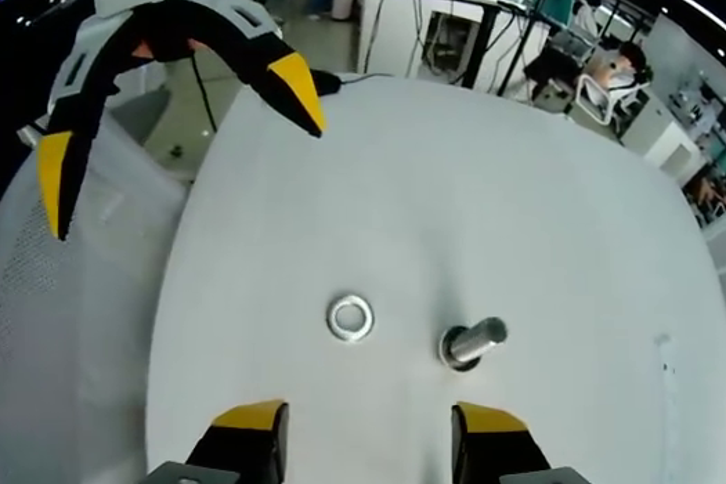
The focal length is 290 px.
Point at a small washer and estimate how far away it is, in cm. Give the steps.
Pixel: (343, 333)
Edges: (340, 298), (360, 339)
Span in pixels = √((360 − 340)² + (339 − 298)²) = 46 px
True span ≈ 3.5 cm
Distance = focal length × true span / span in pixels = 290 × 3.5 / 46 = 22.1 cm
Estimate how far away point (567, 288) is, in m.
0.249
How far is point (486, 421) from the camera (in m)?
0.084
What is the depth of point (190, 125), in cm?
140.5
